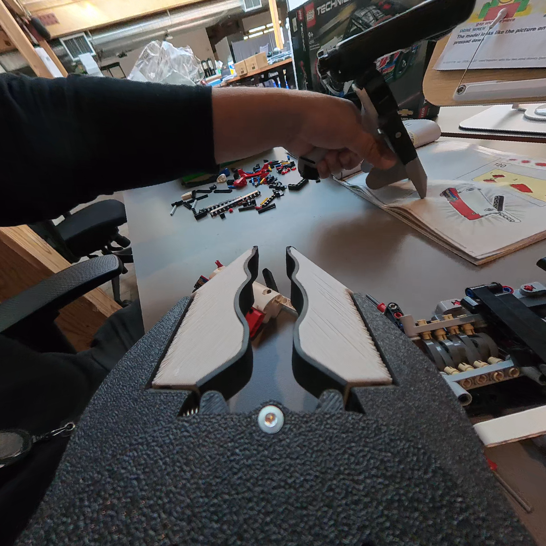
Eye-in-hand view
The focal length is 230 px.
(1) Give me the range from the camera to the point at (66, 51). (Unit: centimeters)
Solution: 486.1 cm
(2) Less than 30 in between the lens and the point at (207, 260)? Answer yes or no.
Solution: Yes
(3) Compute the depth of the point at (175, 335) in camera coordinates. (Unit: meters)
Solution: 0.077 m
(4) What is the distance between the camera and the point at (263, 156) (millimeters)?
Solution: 609 mm
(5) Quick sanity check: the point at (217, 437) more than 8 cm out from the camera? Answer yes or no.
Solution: No
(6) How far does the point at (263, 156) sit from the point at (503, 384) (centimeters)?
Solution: 62.8 cm
